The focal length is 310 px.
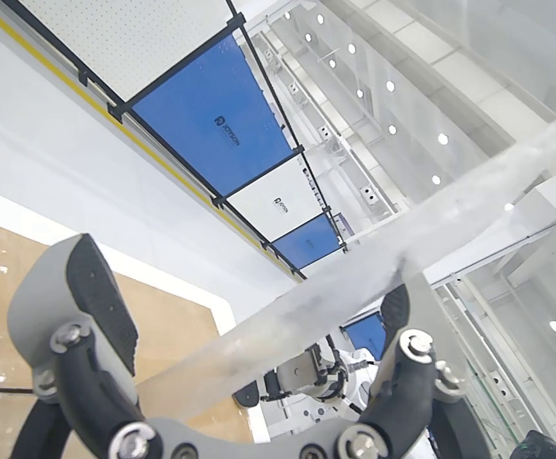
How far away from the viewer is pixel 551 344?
6.04m

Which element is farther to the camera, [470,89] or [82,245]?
[470,89]

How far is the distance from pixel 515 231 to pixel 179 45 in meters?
6.62

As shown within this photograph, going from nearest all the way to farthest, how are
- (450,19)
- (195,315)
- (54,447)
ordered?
(54,447) < (195,315) < (450,19)

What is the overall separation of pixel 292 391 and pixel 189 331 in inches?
5.91

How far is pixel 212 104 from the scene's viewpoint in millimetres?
2493

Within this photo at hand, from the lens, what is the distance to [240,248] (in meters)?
3.54

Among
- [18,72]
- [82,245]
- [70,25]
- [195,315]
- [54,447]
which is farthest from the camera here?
[70,25]

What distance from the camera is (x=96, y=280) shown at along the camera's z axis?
0.09 meters

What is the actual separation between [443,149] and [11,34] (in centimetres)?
711.3

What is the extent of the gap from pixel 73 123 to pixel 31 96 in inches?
10.22

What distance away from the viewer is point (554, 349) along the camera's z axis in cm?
600.7

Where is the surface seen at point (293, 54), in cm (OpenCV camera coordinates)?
(35.5, -411.1, 735.0)

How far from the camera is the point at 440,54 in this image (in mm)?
6205

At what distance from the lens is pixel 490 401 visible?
6006mm

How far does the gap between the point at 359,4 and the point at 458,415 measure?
8043 mm

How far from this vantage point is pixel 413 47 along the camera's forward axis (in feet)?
20.43

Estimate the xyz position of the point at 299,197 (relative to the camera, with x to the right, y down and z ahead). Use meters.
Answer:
(0.265, -0.397, 3.896)

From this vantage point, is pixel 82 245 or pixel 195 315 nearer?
pixel 82 245

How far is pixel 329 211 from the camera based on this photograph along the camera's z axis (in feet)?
14.54

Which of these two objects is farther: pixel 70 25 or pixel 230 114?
pixel 230 114

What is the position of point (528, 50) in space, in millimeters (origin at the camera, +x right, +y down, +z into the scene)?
(3896, -2787, 4858)

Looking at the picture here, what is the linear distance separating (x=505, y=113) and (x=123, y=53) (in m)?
6.72
